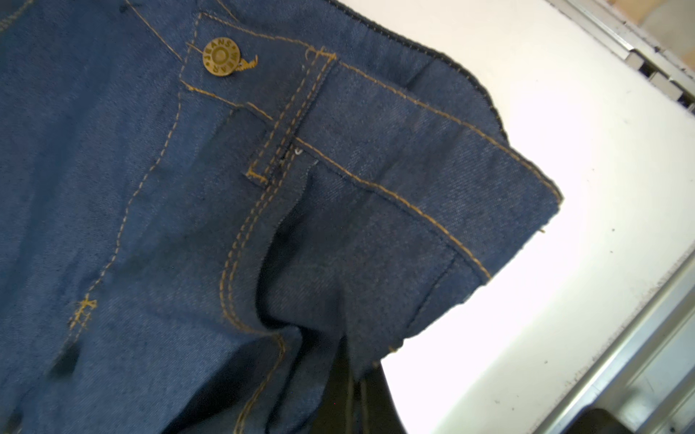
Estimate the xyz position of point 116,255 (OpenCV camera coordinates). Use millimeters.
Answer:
(-135, 24, 137)

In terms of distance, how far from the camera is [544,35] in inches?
5.36

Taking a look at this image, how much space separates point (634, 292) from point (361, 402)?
0.588 feet

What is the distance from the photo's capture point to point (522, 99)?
13.9 centimetres

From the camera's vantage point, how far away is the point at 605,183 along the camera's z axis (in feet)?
0.454

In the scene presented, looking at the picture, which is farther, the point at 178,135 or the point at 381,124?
the point at 178,135

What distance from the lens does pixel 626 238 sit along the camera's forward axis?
13.9 cm

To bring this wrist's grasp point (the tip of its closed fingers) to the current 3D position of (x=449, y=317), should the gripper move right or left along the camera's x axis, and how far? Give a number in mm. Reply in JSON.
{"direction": "right", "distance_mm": 58}

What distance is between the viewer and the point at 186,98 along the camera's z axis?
0.132 meters

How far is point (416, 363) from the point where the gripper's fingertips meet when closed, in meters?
0.078

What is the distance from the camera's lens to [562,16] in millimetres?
135

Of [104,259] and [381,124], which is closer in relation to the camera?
[381,124]

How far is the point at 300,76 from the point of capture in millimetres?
117

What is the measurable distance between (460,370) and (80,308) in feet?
0.722

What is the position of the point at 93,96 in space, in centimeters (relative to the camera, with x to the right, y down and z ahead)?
(-14.9, -6.1, 13.8)

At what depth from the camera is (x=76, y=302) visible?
0.135 metres

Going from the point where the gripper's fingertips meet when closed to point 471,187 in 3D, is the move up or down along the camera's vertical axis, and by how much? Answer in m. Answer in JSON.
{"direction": "up", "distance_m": 0.058}

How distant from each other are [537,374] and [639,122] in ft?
0.485

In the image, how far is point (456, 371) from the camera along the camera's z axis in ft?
0.489

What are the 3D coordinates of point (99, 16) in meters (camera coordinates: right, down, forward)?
(-0.143, -0.101, 0.136)

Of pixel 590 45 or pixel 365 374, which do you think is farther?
pixel 590 45

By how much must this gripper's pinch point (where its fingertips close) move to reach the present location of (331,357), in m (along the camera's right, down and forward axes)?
(-0.010, 0.010, 0.013)

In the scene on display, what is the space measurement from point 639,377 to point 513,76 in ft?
0.599

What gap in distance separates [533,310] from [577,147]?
92mm

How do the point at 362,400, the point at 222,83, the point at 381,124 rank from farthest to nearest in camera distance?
the point at 222,83 > the point at 381,124 > the point at 362,400

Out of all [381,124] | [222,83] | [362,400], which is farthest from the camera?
[222,83]

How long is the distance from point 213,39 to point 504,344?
0.761 feet
